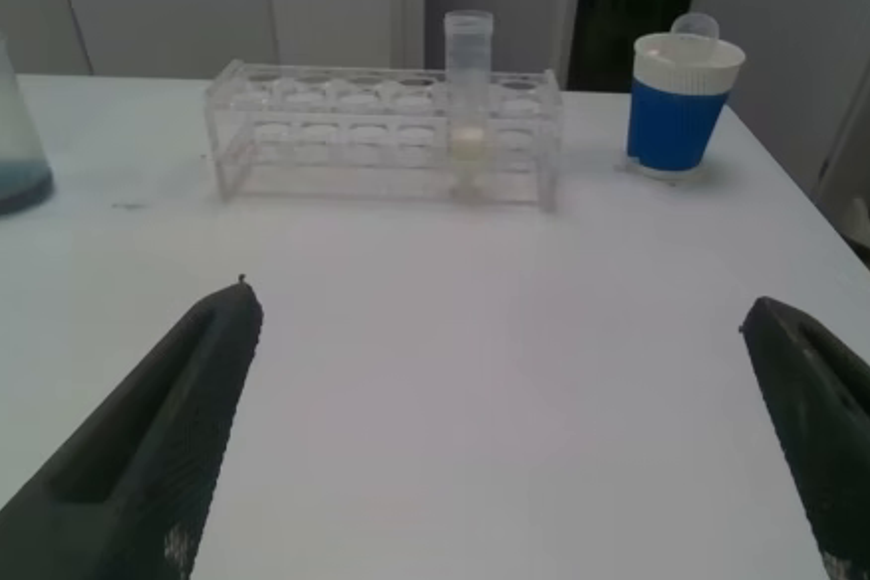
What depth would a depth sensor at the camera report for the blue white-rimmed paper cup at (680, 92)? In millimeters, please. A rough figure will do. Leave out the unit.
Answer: 454
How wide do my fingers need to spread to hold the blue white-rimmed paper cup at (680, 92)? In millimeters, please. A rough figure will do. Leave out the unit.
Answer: 62
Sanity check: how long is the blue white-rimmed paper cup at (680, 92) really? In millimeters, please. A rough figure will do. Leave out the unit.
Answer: 100
